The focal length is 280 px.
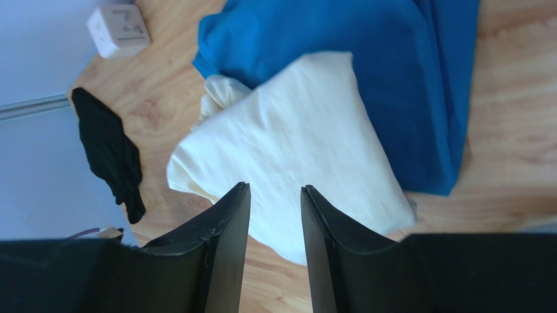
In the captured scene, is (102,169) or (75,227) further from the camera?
(75,227)

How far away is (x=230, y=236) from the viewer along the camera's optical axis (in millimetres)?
93

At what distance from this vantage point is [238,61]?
274 millimetres

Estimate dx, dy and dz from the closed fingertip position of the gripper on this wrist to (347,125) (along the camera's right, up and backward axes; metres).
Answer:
(0.050, 0.038, -0.043)

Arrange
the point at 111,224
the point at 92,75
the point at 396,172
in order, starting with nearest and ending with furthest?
the point at 396,172, the point at 92,75, the point at 111,224

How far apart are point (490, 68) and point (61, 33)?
23.09 inches

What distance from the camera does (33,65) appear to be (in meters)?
0.562

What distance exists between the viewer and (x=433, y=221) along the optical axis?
0.244 m

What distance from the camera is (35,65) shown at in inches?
22.22

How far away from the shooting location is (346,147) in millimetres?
198

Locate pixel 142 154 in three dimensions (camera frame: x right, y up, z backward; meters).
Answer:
(-0.279, 0.002, -0.589)

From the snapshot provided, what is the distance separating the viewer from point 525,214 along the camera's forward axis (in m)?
0.199

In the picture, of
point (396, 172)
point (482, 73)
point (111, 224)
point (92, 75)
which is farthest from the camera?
point (111, 224)

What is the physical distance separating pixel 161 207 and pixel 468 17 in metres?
0.630

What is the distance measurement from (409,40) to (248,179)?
0.163 metres

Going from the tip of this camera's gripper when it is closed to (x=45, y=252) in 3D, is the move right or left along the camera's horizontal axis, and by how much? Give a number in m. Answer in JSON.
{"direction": "left", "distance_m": 0.027}

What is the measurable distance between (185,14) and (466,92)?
31.7 centimetres

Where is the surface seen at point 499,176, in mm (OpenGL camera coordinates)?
(162, -15, -200)

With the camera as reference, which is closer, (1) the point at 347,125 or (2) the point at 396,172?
(1) the point at 347,125

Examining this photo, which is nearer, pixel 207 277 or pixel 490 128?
pixel 207 277

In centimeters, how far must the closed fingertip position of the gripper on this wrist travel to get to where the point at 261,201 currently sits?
10.3

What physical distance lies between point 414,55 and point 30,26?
1.745 feet

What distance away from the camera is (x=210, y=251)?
6.8cm

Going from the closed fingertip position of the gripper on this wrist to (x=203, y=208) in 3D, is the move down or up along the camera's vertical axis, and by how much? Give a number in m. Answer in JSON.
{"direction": "down", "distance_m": 0.078}

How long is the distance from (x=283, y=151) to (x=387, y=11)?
0.398ft

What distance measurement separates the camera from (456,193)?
0.223 meters

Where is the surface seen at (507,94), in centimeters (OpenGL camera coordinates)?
(15.2, 4.0, -18.1)
